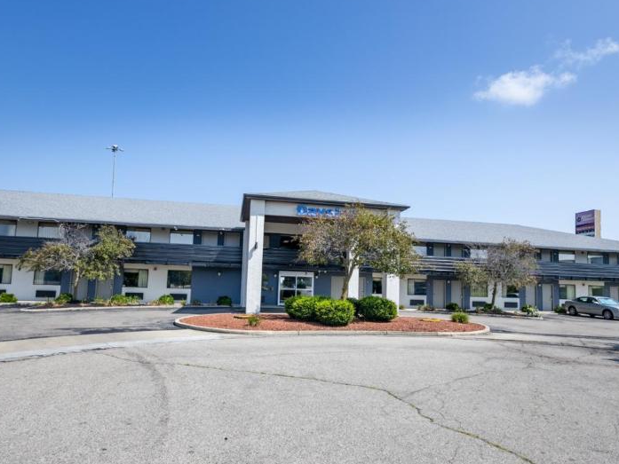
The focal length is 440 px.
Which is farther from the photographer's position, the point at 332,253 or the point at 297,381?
the point at 332,253

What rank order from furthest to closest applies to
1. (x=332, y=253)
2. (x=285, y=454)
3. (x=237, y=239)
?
1. (x=237, y=239)
2. (x=332, y=253)
3. (x=285, y=454)

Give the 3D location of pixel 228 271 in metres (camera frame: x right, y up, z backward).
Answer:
(-5.89, -2.92, -31.77)

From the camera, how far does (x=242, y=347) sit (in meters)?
11.8

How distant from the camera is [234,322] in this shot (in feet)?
54.4

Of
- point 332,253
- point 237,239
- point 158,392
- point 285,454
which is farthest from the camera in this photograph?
point 237,239

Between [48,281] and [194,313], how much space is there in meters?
14.2

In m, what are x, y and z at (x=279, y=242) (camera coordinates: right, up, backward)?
(-2.13, -0.82, -30.86)

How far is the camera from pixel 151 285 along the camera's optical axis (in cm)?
3088

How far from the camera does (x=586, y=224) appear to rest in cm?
5193

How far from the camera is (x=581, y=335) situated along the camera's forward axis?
17318 millimetres

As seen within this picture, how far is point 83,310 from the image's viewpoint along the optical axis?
78.0ft

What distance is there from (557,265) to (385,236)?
24.7 metres

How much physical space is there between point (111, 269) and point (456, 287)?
2598 cm

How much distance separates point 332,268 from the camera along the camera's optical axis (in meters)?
28.8

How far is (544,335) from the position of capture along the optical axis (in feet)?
55.8

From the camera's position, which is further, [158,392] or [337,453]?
[158,392]

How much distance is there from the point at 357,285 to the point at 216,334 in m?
10.6

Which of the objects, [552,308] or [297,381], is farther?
[552,308]

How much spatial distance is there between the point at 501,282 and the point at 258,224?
18.2 m

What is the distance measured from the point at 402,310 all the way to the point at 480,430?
26.6 meters

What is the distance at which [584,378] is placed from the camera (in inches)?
333

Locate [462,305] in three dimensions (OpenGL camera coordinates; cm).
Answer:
(1247, -608, -3510)
